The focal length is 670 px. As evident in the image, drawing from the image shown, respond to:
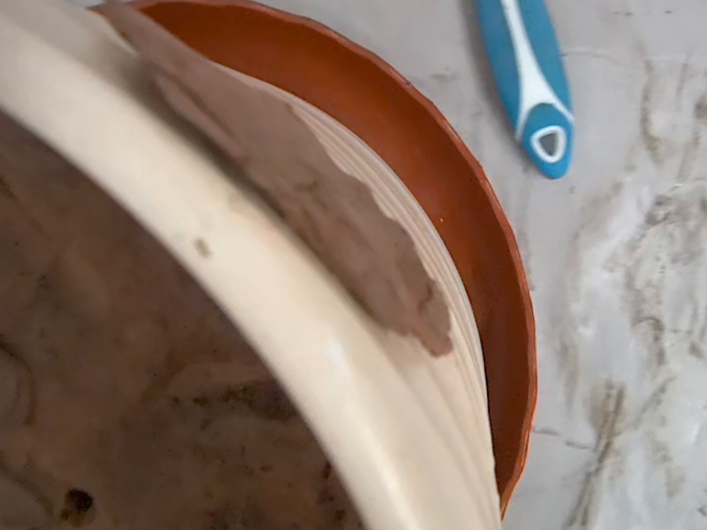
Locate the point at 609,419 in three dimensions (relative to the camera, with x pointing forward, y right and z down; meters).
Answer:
(0.232, 0.094, 0.053)

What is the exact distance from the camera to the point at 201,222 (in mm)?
67

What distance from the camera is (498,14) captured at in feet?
0.683

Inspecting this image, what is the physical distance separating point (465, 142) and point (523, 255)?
1.82 inches

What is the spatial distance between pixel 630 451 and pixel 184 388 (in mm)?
168

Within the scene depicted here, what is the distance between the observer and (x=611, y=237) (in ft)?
0.729

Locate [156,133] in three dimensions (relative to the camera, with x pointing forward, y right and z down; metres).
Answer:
(0.069, -0.018, -0.012)

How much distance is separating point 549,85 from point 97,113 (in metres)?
0.170

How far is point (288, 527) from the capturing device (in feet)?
0.454

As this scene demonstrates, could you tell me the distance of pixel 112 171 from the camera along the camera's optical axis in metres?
0.068

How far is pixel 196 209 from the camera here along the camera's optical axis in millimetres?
67

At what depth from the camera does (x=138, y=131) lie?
0.225ft

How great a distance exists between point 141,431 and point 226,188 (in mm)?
85

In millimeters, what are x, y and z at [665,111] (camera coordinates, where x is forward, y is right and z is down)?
(212, 108, -49)

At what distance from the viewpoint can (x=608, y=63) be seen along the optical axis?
213 millimetres

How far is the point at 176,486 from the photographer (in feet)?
0.464

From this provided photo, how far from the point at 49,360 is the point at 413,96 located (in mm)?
120
